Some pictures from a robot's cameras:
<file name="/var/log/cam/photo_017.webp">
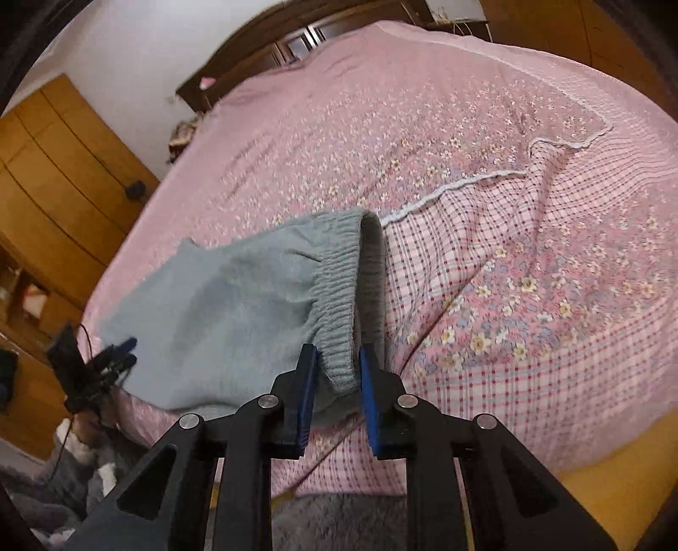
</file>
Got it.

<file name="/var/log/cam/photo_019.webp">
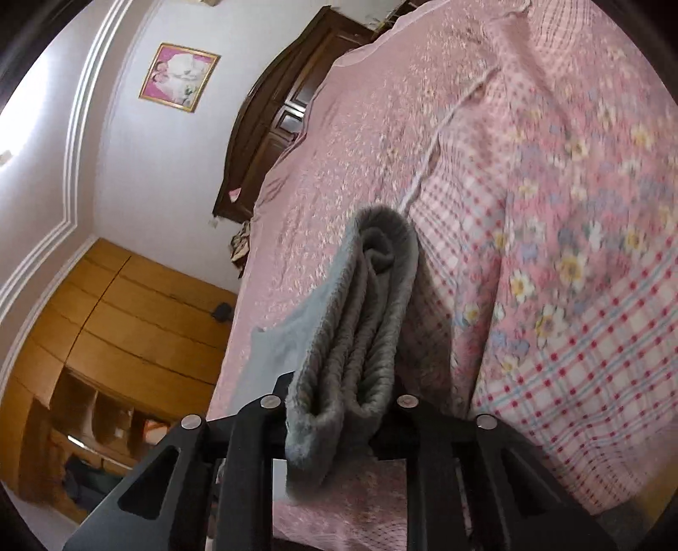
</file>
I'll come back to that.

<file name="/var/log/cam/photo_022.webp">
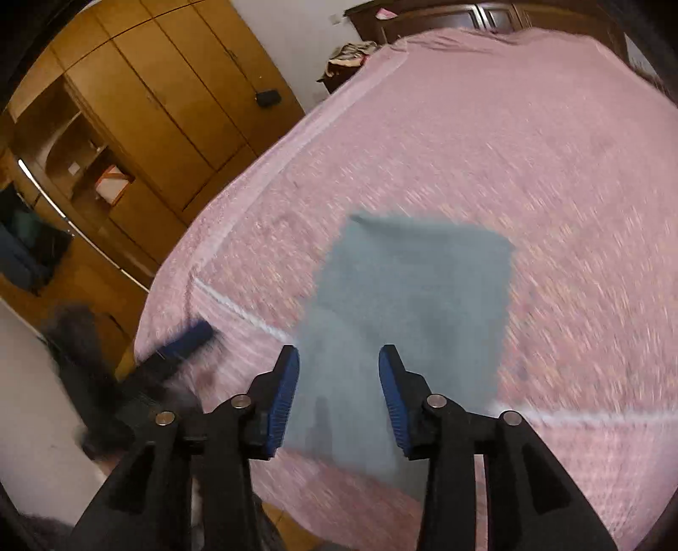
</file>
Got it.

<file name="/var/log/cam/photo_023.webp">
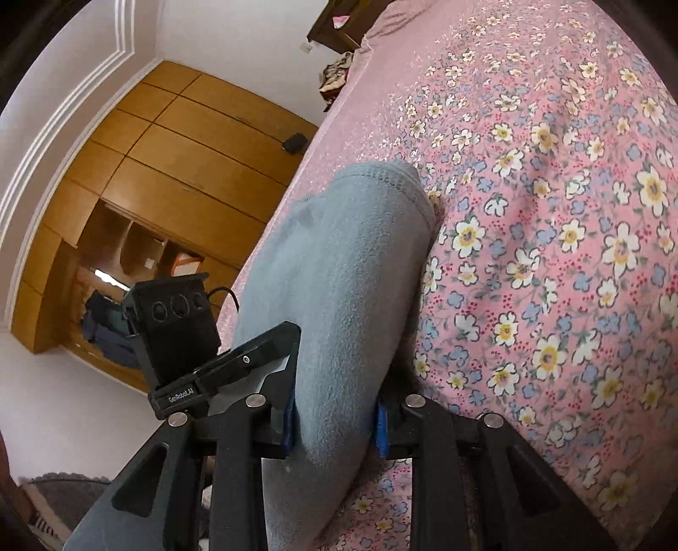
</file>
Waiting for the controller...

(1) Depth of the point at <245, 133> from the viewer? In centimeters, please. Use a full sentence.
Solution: The point at <245, 133> is at a depth of 204.9 centimeters.
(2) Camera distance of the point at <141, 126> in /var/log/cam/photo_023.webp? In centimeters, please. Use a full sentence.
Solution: The z-distance from the camera to the point at <141, 126> in /var/log/cam/photo_023.webp is 155.3 centimeters.
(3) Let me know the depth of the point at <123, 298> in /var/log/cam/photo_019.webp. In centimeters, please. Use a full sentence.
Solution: The point at <123, 298> in /var/log/cam/photo_019.webp is at a depth of 212.1 centimeters.
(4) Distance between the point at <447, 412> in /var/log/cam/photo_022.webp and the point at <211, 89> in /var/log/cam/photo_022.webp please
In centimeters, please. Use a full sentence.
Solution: Between the point at <447, 412> in /var/log/cam/photo_022.webp and the point at <211, 89> in /var/log/cam/photo_022.webp, the distance is 250.6 centimeters.
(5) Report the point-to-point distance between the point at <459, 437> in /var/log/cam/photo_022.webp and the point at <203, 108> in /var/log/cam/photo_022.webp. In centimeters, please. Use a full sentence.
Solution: Between the point at <459, 437> in /var/log/cam/photo_022.webp and the point at <203, 108> in /var/log/cam/photo_022.webp, the distance is 241.4 centimeters.
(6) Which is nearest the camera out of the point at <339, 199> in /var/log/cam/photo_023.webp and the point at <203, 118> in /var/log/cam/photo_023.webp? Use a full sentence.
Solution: The nearer to the camera, of the point at <339, 199> in /var/log/cam/photo_023.webp and the point at <203, 118> in /var/log/cam/photo_023.webp, is the point at <339, 199> in /var/log/cam/photo_023.webp.
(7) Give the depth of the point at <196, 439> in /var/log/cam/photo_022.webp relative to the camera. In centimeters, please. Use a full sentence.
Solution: Relative to the camera, the point at <196, 439> in /var/log/cam/photo_022.webp sits at a depth of 6.3 centimeters.
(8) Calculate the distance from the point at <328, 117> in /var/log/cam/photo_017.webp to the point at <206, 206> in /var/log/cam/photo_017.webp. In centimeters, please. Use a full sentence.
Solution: Going straight from the point at <328, 117> in /var/log/cam/photo_017.webp to the point at <206, 206> in /var/log/cam/photo_017.webp covers 35.5 centimeters.
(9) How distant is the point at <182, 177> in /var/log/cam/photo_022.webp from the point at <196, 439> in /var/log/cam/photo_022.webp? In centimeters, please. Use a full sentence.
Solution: In the real scene, the point at <196, 439> in /var/log/cam/photo_022.webp and the point at <182, 177> in /var/log/cam/photo_022.webp are separated by 218.2 centimeters, point to point.
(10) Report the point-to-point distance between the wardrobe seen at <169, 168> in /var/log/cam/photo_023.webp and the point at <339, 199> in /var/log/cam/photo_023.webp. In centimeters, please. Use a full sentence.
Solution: The 3D distance between the wardrobe seen at <169, 168> in /var/log/cam/photo_023.webp and the point at <339, 199> in /var/log/cam/photo_023.webp comes to 237.6 centimeters.
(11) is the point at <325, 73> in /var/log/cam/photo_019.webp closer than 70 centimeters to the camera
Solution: No
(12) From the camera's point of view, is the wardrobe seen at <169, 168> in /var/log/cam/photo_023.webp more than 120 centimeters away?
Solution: Yes
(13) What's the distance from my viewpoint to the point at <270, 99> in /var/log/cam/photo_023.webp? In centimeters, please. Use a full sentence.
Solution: The range from the camera to the point at <270, 99> in /var/log/cam/photo_023.webp is 217.7 centimeters.
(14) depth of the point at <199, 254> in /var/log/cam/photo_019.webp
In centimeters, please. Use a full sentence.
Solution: The depth of the point at <199, 254> in /var/log/cam/photo_019.webp is 277.4 centimeters.
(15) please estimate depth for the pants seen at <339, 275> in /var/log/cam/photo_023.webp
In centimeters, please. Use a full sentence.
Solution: As far as I can tell, the pants seen at <339, 275> in /var/log/cam/photo_023.webp is 8.9 centimeters from the camera.
